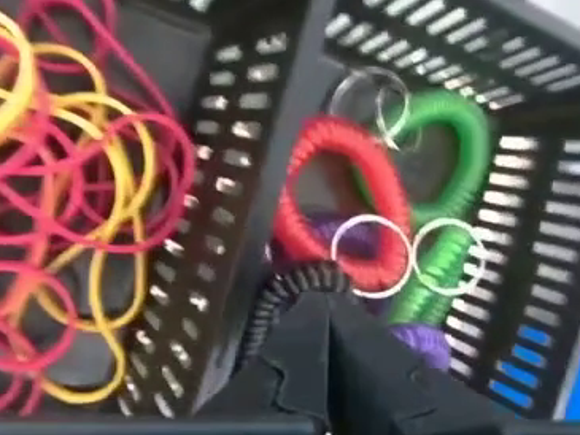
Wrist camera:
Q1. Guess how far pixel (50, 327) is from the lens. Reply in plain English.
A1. Roughly 10.7 inches.

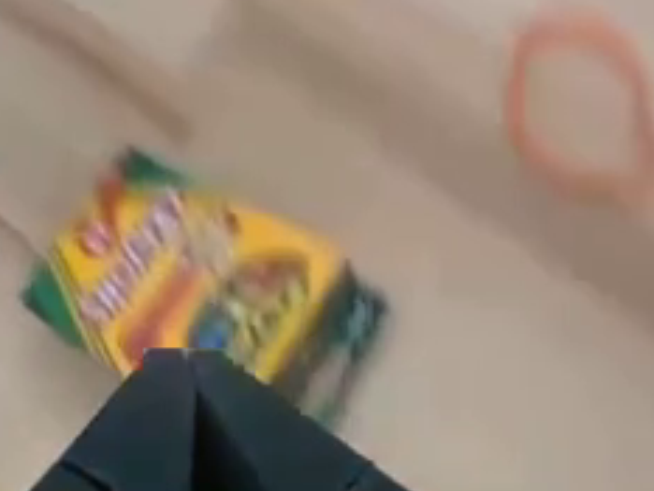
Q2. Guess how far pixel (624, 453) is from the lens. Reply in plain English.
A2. Roughly 11.6 inches.

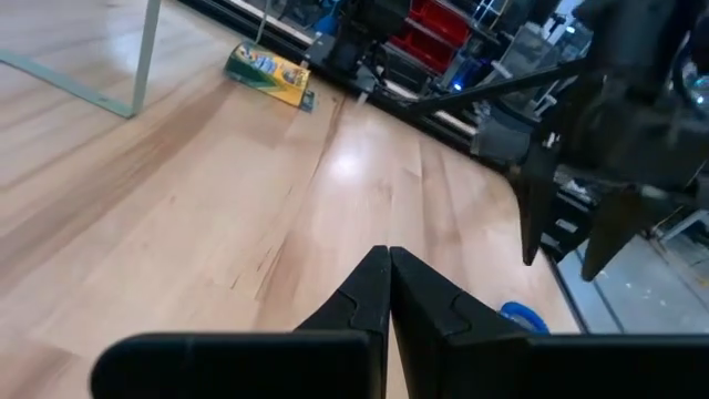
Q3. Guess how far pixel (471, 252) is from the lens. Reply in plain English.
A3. Roughly 15.9 inches.

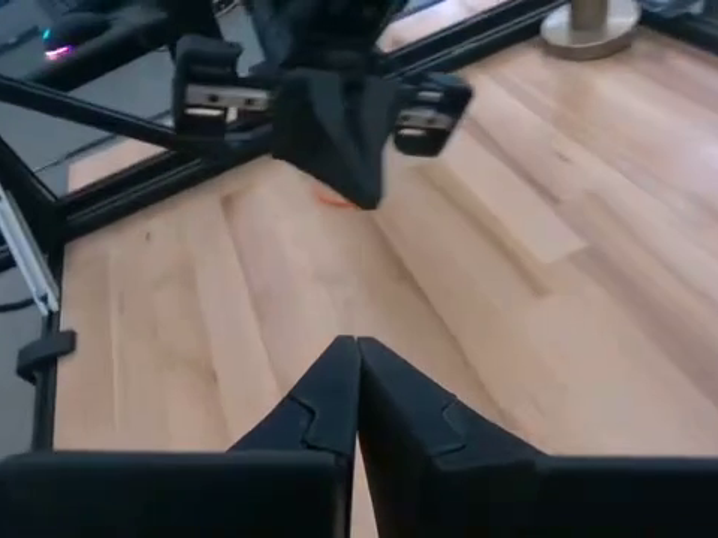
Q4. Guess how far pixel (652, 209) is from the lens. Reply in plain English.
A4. Roughly 16.3 inches.

